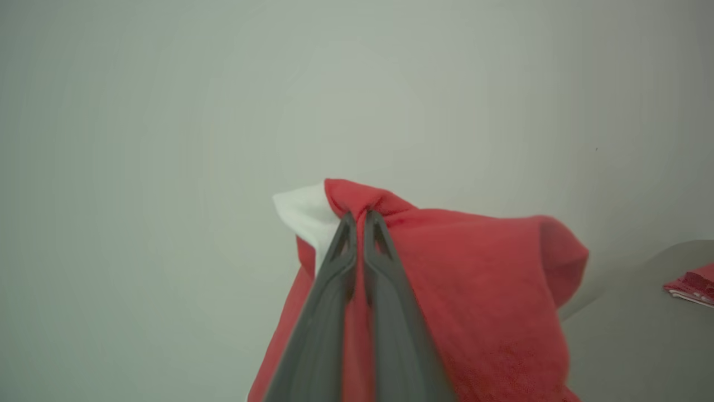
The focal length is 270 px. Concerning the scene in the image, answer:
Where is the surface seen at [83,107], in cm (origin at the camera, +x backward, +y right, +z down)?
(-33.0, -35.2, -13.6)

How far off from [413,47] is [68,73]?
0.504 meters

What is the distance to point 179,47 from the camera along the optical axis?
36.1 cm

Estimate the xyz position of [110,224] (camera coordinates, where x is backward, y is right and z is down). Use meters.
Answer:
(-0.326, -0.308, 0.014)

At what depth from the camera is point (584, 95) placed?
1.961ft

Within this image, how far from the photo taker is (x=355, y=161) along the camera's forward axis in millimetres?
409

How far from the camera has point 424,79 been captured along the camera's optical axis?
1.554ft

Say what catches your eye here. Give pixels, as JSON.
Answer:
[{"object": "garment", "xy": [474, 278]}]

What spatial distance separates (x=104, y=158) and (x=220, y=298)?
0.750ft

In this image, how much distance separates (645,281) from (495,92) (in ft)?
1.493

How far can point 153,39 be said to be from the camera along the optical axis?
0.350 metres

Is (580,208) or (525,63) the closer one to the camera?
(525,63)

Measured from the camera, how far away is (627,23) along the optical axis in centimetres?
58.2

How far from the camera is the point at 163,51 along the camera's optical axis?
355mm

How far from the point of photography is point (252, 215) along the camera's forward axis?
0.374 metres

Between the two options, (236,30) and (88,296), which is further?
(236,30)

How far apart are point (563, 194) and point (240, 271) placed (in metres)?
0.662

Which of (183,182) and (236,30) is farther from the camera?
(236,30)
